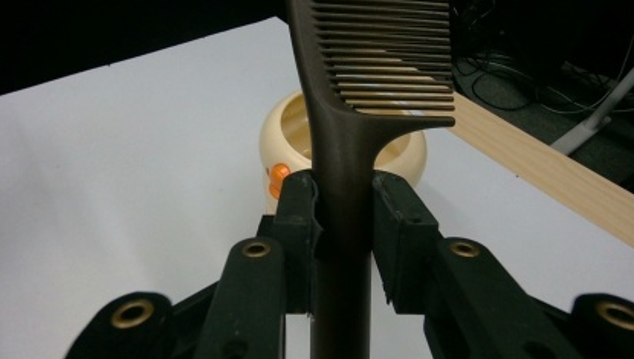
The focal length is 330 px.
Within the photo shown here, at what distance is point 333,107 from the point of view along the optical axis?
9.5 centimetres

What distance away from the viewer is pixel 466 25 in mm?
1667

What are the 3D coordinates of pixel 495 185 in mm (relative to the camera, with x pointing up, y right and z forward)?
(-6, 162, 301)

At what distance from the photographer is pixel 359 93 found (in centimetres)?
9.8

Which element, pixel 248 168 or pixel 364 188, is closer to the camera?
pixel 364 188

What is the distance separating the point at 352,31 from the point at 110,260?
23.6cm

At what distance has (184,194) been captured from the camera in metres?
0.28

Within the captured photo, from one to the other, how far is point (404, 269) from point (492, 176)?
0.903ft

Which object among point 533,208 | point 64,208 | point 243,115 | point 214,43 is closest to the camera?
point 64,208

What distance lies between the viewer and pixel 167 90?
372 millimetres

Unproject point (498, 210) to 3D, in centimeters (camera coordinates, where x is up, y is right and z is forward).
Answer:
(-2.6, 15.5, 28.3)

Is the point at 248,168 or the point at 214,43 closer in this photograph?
the point at 248,168

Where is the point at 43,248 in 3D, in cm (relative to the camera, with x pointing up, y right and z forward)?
(-5.1, -20.3, 24.3)

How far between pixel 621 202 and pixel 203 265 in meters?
0.39

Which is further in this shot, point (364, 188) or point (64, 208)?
point (64, 208)

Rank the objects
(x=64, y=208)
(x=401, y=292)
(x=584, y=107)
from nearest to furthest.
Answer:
(x=401, y=292) → (x=64, y=208) → (x=584, y=107)

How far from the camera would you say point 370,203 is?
0.10 metres

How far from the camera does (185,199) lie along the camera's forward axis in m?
0.28

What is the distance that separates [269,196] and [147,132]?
19.0cm

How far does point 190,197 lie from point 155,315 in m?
0.23

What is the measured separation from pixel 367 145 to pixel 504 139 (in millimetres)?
345

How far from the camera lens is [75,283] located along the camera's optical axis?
0.23 m

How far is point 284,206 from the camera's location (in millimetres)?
81
